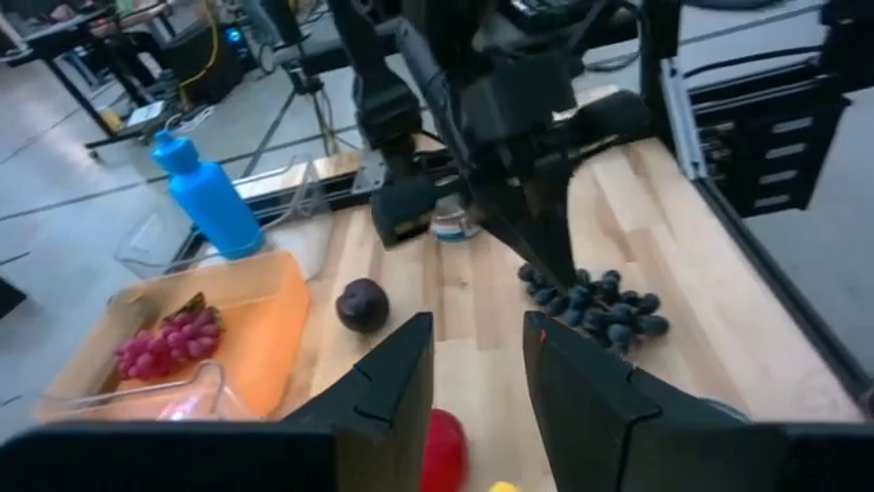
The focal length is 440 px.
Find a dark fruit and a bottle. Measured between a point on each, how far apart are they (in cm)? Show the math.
Dark fruit: at (362, 301), depth ≈ 46.8 cm
Bottle: at (205, 193), depth ≈ 58.4 cm
Difference across the image ≈ 26.3 cm
Depth difference = 58.4 - 46.8 = 11.6 cm
Total distance = sqrt(difference across the image^2 + depth difference^2) = sqrt(26.3^2 + 11.6^2) = 28.7 cm
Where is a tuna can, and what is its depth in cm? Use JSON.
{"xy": [454, 227], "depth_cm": 55.1}
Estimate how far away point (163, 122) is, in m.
4.381
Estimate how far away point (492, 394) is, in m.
0.400
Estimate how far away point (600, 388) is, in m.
0.068
